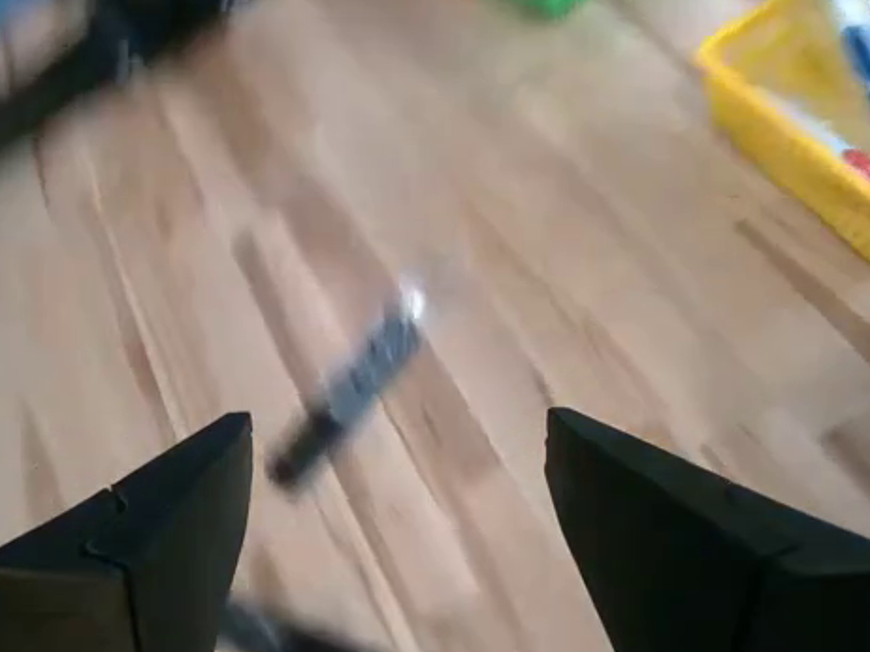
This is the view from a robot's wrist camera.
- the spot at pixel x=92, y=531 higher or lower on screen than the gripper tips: lower
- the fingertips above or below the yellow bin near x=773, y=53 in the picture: below
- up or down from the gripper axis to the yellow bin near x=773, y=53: up
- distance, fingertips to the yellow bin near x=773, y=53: 36 centimetres
